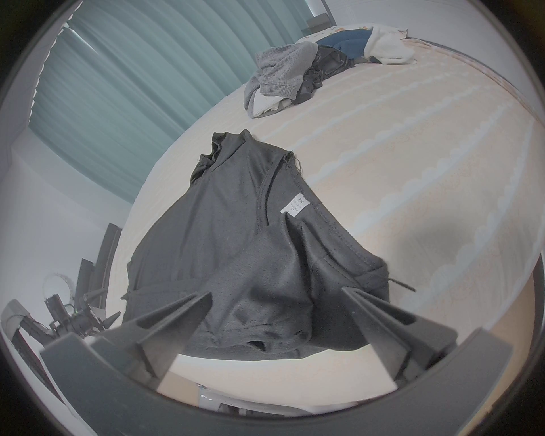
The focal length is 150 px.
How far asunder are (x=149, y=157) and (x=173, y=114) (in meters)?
0.668

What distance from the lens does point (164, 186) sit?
1.750ft

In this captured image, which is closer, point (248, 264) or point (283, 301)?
point (283, 301)

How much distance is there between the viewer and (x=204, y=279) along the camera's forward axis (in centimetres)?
17.4

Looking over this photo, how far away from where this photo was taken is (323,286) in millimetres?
105

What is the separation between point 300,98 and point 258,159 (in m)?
0.195

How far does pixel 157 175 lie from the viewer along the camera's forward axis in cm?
80.1

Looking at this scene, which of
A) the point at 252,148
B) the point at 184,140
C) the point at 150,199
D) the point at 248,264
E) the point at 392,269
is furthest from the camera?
the point at 184,140

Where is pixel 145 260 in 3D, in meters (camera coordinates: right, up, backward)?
(-0.348, -0.115, -0.320)

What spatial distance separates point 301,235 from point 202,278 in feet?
0.473

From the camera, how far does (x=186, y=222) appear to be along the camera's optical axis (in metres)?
0.274

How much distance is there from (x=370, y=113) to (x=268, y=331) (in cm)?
29.9

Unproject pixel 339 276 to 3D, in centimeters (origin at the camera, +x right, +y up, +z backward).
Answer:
(5.0, -4.4, -10.0)

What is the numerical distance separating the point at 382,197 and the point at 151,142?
6.823 feet

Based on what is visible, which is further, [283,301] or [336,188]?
[336,188]

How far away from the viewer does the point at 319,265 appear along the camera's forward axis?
0.363ft

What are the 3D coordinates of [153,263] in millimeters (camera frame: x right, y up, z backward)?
(-281, -108, -284)

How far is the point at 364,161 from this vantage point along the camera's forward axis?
0.144 meters

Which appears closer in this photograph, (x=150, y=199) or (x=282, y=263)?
(x=282, y=263)

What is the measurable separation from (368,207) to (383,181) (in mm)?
34

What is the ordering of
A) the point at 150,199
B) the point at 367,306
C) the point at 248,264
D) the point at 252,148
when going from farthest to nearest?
the point at 150,199 > the point at 252,148 > the point at 248,264 > the point at 367,306

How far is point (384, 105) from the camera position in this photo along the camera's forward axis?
16.0 centimetres

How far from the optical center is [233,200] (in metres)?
0.224
